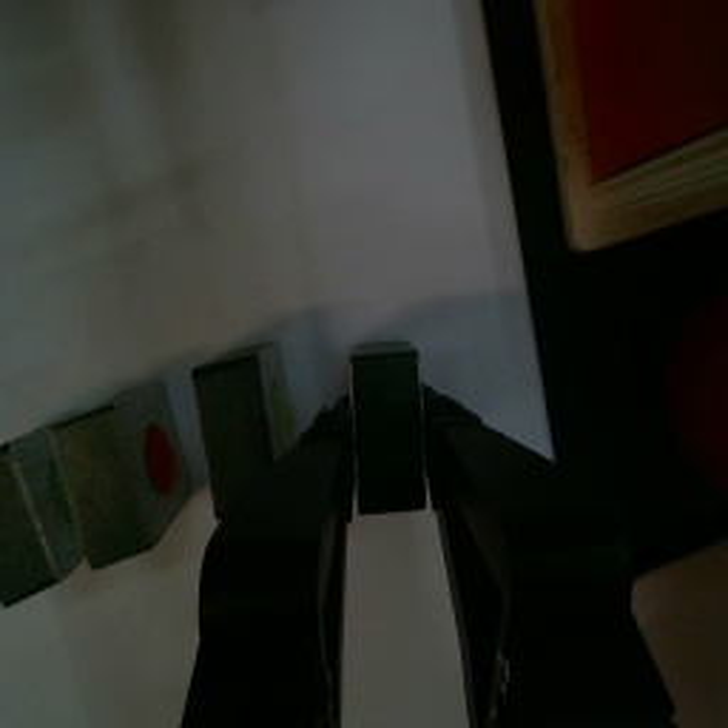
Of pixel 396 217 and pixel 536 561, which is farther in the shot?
pixel 396 217

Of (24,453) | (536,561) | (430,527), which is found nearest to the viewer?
(536,561)

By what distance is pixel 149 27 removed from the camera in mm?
151

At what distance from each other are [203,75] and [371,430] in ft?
0.368

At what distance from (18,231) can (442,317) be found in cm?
15.3

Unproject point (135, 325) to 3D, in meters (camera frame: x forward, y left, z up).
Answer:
(0.161, 0.084, 0.011)

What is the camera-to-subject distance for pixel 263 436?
0.433 feet

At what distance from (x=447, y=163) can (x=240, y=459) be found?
0.104 m

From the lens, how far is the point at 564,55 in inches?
6.03

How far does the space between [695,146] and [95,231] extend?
0.187 metres

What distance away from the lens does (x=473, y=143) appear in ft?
0.520

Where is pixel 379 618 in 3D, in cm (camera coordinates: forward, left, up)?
(17.5, -0.5, -7.5)

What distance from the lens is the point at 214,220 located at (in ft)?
0.519

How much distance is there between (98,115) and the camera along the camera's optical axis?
153 mm

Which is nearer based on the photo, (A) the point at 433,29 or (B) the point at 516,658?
(B) the point at 516,658

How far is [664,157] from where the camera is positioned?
0.125m

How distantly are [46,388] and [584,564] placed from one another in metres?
0.178

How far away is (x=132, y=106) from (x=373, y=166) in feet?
0.281

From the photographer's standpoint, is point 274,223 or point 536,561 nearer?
point 536,561

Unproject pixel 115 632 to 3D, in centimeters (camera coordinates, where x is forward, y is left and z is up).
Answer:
(17.2, 9.8, -7.8)

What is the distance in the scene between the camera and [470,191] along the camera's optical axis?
0.160 m

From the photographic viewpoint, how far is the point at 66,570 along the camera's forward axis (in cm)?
14.3

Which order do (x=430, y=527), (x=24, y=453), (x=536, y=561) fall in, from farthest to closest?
1. (x=430, y=527)
2. (x=24, y=453)
3. (x=536, y=561)
